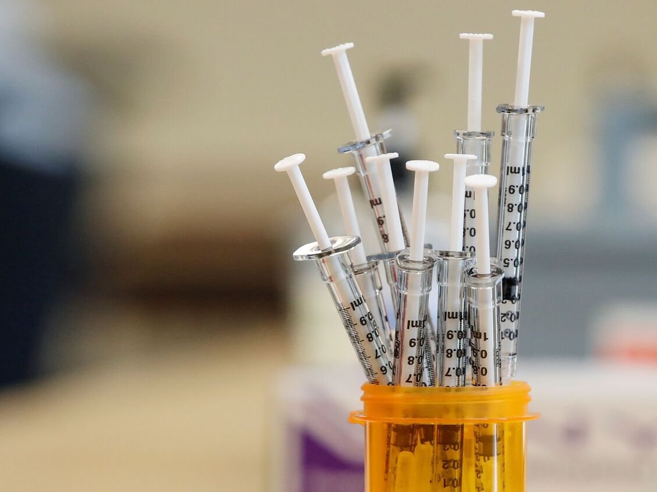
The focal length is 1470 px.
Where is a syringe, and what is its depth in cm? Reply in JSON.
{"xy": [516, 191], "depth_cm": 41.4}
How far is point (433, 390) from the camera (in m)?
0.391
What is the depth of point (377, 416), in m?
0.394
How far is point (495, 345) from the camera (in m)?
0.401
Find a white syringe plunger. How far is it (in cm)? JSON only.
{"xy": [482, 220], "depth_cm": 38.4}
